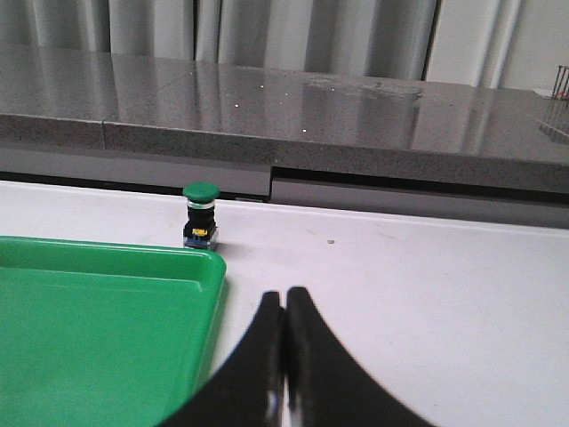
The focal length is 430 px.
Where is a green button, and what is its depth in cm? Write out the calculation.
Location: (198, 191)
Endpoints: (183, 192), (219, 192)
Span in the image = 219 - 183 = 36 px
Physical span ~ 3.7 cm
Depth = focal length * physical span / span in the image = 430 * 3.7 / 36 = 44.2 cm
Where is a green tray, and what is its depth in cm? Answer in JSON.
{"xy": [108, 325], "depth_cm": 38.4}
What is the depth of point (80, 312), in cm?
39.5
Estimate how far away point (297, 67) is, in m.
1.15
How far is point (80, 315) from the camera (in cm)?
39.1
